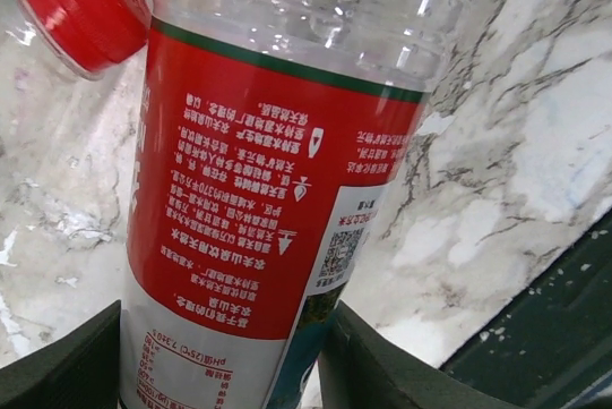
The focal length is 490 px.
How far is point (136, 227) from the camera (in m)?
0.105
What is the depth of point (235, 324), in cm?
10.1
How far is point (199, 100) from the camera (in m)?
0.085
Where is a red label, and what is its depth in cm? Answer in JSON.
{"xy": [269, 131], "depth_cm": 8.3}
